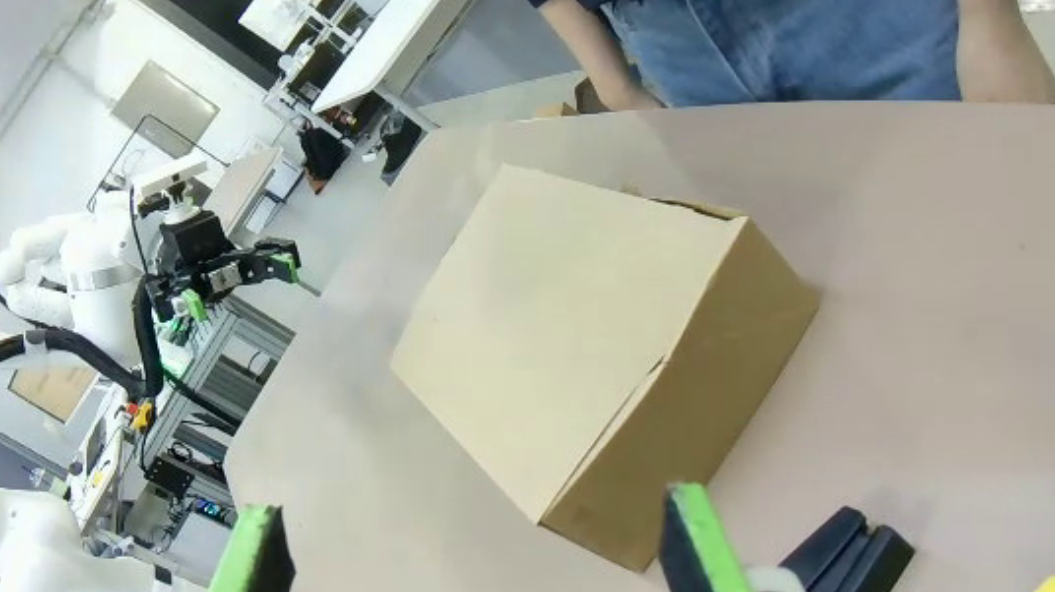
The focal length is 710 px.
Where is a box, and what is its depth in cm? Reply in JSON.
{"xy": [599, 331], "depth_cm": 37.2}
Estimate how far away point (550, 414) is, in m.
0.37
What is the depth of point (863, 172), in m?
0.38
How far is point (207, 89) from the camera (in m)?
5.56
